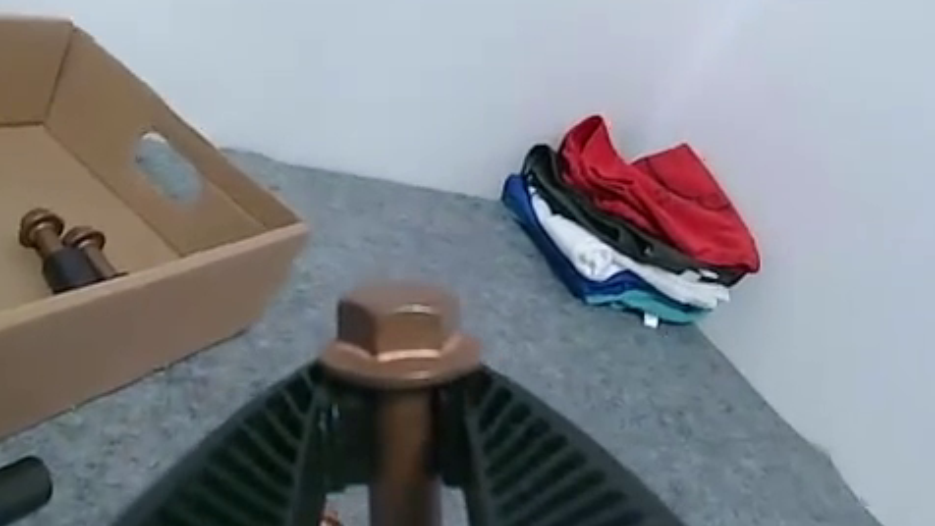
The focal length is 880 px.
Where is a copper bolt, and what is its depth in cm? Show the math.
Location: (40, 224)
Opposite edges: (21, 219), (62, 243)
Apparent span = sqrt((62 - 21)^2 + (243 - 219)^2) = 48 px
True span: about 2.1 cm
Distance = focal length * true span / apparent span = 880 * 2.1 / 48 = 38.5 cm
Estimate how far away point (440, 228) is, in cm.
68.4
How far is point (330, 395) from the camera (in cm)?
12.0
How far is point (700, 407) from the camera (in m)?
0.665
